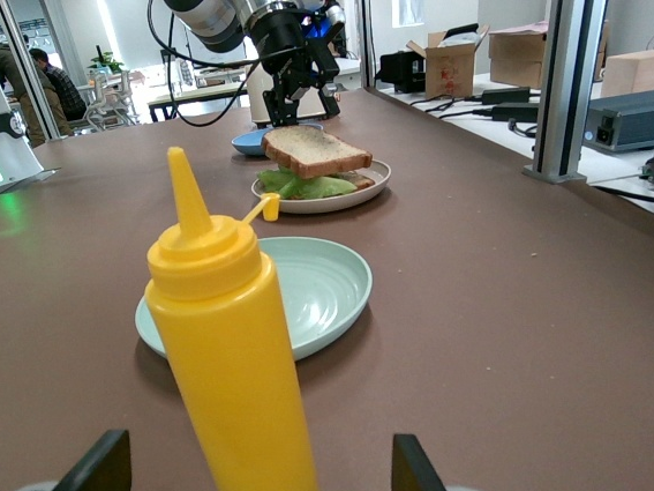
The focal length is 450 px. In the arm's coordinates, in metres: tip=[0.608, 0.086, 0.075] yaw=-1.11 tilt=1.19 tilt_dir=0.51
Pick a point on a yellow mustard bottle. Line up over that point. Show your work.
Yellow mustard bottle: pixel (213, 294)
Going straight down, the gripper lands: below the image
Error right in the image ≈ -0.006 m
Error up in the image ≈ 0.008 m
Image right, in the arm's axes = (cos(yaw), sin(yaw)) = (cos(-1.11), sin(-1.11)) = (0.445, -0.896)
Image up, in the arm's axes = (-sin(yaw), cos(yaw)) = (0.896, 0.445)
Move = error right × image right + error up × image up = -0.006 × (0.445, -0.896) + 0.008 × (0.896, 0.445) = (0.004, 0.009) m
Goal = tip + move = (0.608, 0.086) + (0.004, 0.009) = (0.612, 0.095) m
Distance to move = √(0.004² + 0.009²) = 0.010 m
Lined up before moving (within 0.02 m)? 0.010 < 0.02, so yes
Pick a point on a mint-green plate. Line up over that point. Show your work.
Mint-green plate: pixel (327, 280)
Going straight down, the gripper lands: below the image
Error right in the image ≈ 0.033 m
Error up in the image ≈ 0.238 m
Image right, in the arm's axes = (cos(yaw), sin(yaw)) = (cos(-1.11), sin(-1.11)) = (0.445, -0.896)
Image up, in the arm's axes = (-sin(yaw), cos(yaw)) = (0.896, 0.445)
Move = error right × image right + error up × image up = 0.033 × (0.445, -0.896) + 0.238 × (0.896, 0.445) = (0.228, 0.076) m
Goal = tip + move = (0.608, 0.086) + (0.228, 0.076) = (0.836, 0.162) m
Distance to move = √(0.228² + 0.076²) = 0.240 m
Lined up before moving (within 0.02 m)? 0.240 ≥ 0.02, so no
